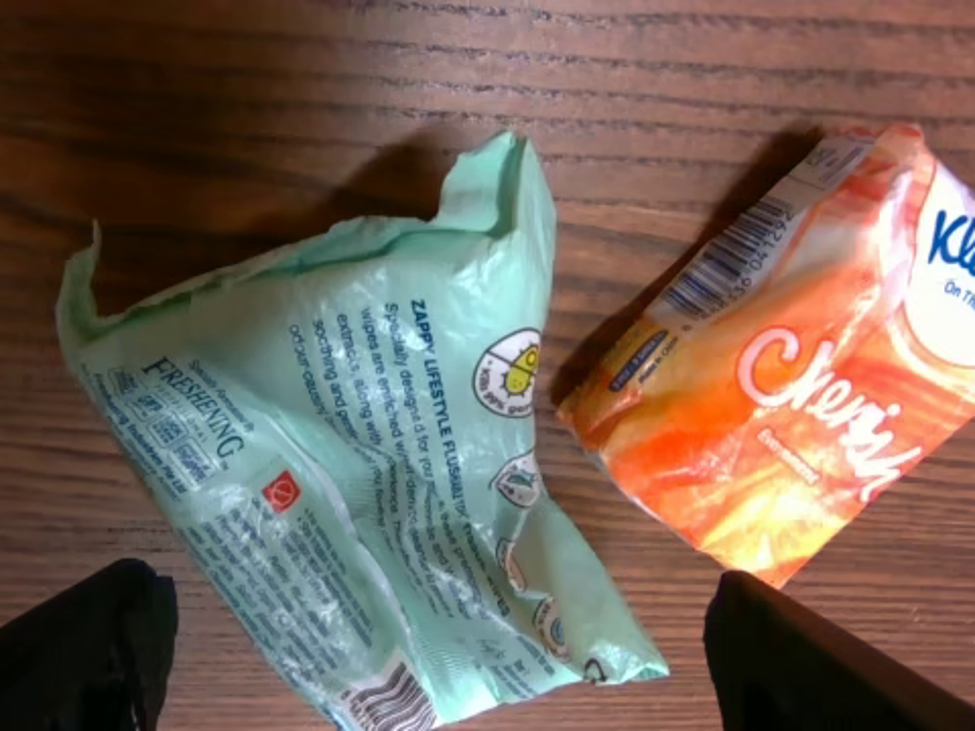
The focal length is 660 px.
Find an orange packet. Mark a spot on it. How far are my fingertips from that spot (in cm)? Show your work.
Where the fingertips would meet: pixel (429, 601), depth ≈ 9.5 cm
Orange packet: pixel (854, 317), depth ≈ 10.3 cm
Ahead = object depth - fingertip depth = 10.3 - 9.5 = 0.8 cm
Right of the fingertips ≈ 6.7 cm
Down from the fingertips ≈ -4.2 cm
Straight-line distance = √(ahead² + right² + down²) = √(0.8² + 6.7² + (-4.2)²) = 7.9 cm
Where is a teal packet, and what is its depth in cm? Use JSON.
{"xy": [313, 384], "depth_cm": 8.8}
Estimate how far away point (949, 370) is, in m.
0.109
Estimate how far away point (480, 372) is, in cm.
8.8
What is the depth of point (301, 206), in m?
0.113
